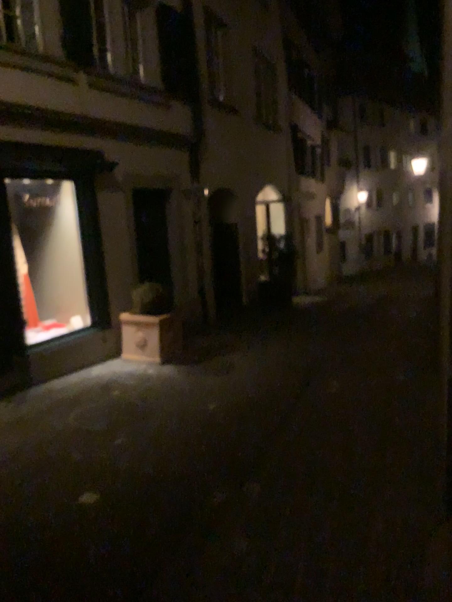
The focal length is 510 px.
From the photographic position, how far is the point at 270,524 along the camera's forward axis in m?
2.56

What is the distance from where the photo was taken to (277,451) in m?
3.38

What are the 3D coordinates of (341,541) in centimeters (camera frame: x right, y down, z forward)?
(54, 114, 236)

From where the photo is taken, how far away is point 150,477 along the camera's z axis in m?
3.08

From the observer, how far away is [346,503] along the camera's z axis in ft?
8.75

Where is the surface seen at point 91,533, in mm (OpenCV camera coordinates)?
(-662, 1192, 2549)

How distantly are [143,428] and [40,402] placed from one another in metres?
1.21

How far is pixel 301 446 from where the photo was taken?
3.42 m

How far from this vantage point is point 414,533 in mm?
2373

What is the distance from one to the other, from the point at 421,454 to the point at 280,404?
134 centimetres

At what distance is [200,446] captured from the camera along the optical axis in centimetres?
349

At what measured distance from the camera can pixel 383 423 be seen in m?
3.70

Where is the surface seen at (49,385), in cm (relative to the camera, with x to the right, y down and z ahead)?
(-170, 89, 498)

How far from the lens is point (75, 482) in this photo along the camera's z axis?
306 cm

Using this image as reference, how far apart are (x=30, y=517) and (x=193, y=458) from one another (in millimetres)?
1031
